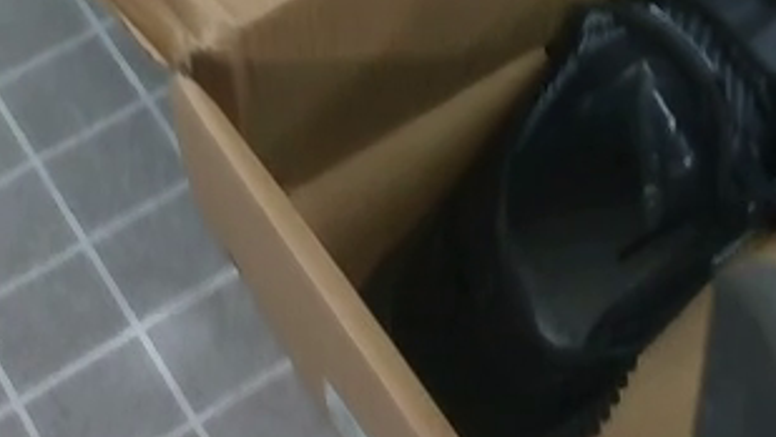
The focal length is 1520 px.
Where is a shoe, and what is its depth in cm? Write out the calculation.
Location: (696, 106)
Edge pixels: (550, 46), (743, 241)
Apparent size = √((743 − 550)² + (241 − 46)²) = 274 px
Actual size ≈ 8.4 cm
Depth = focal length × actual size ÷ apparent size = 1520 × 8.4 ÷ 274 = 46.6 cm
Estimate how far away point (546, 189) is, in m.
0.471
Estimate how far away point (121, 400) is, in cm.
52.8
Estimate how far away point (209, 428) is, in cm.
52.0
